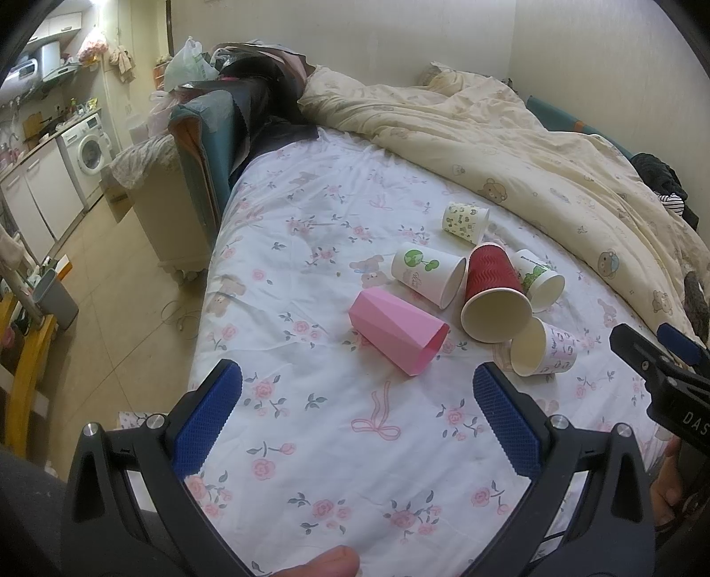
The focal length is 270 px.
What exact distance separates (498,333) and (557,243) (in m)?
0.305

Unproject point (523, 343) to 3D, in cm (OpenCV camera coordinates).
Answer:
(19.8, 6.9, 27.8)

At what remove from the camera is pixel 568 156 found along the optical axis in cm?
62.9

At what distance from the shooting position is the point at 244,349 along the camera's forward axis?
272 millimetres

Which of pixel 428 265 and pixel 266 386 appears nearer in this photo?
pixel 266 386

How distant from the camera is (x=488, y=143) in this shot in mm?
644

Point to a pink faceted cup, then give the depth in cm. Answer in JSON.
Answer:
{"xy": [397, 335], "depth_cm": 25.4}

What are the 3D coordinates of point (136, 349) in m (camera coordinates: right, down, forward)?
(-0.812, 0.237, 0.743)

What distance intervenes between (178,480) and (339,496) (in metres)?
0.197

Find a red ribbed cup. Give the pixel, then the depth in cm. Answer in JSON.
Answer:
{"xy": [493, 293], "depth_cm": 26.8}

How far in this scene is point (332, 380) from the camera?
10.54 inches

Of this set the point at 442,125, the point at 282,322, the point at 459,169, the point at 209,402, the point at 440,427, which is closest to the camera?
the point at 209,402

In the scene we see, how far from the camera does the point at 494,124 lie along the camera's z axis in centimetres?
85.2

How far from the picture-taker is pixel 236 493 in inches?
6.55

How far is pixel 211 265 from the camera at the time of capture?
377 mm

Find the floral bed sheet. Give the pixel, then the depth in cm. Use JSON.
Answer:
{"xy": [311, 222], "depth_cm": 44.1}

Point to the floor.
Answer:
(111, 289)

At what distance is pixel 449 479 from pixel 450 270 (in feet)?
0.739

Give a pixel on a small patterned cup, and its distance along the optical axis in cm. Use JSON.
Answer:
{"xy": [544, 351], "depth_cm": 23.6}

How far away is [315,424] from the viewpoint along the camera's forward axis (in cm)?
23.2

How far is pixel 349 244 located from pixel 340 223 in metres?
0.053
